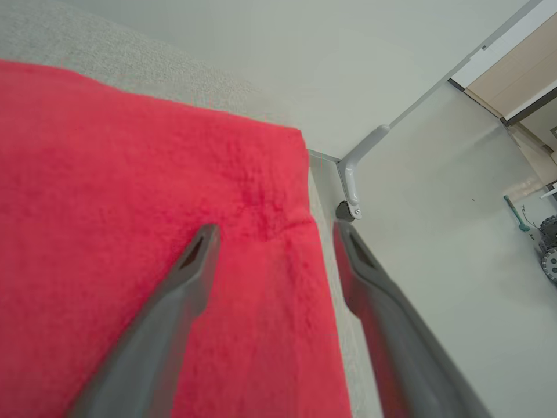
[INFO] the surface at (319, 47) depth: 569 mm
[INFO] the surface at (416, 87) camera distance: 686 mm
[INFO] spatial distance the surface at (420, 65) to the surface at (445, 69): 62 mm
